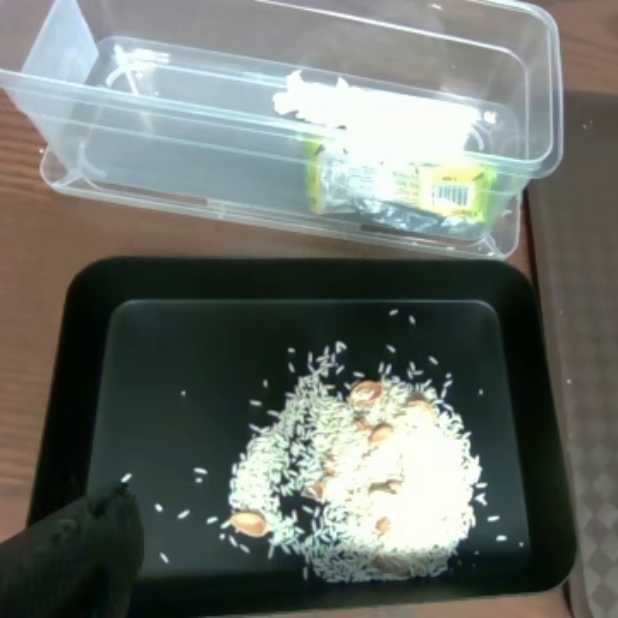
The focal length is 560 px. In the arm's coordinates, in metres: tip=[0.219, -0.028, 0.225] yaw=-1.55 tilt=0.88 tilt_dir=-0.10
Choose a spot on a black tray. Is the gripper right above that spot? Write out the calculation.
Black tray: pixel (181, 328)
Going straight down, the gripper lands at: (314, 540)
Gap right in the image ≈ -0.089 m
Gap up in the image ≈ 0.121 m
Image right, in the arm's axes = (cos(yaw), sin(yaw)) = (cos(-1.55), sin(-1.55)) = (0.021, -1.000)
Image up, in the arm's axes = (-sin(yaw), cos(yaw)) = (1.000, 0.021)
Move = gap right · image right + gap up · image up = -0.089 · (0.021, -1.000) + 0.121 · (1.000, 0.021) = (0.119, 0.092) m
New position = tip + move = (0.219, -0.028) + (0.119, 0.092) = (0.338, 0.064) m
Length of the move = √(0.119² + 0.092²) = 0.150 m
Lined up (within 0.02 m)? 0.150 ≥ 0.02, so no
